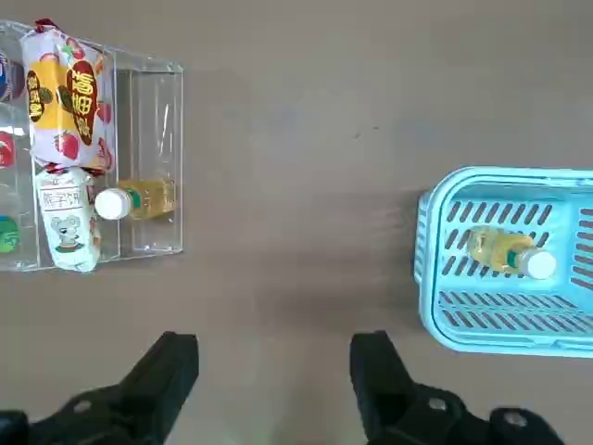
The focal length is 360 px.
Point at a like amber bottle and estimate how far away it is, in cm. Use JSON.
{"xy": [140, 198], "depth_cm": 51.0}
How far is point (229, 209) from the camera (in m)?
0.62
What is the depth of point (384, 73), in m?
0.58
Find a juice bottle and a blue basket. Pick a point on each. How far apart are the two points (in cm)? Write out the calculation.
Juice bottle: at (510, 253), depth ≈ 49.7 cm
Blue basket: at (500, 320), depth ≈ 50.7 cm
Difference across the image ≈ 9.6 cm
Depth difference = 50.7 - 49.7 = 1.0 cm
Total distance = √(difference across the image² + depth difference²) = √(9.6² + 1.0²) = 9.7 cm
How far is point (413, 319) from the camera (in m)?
0.64
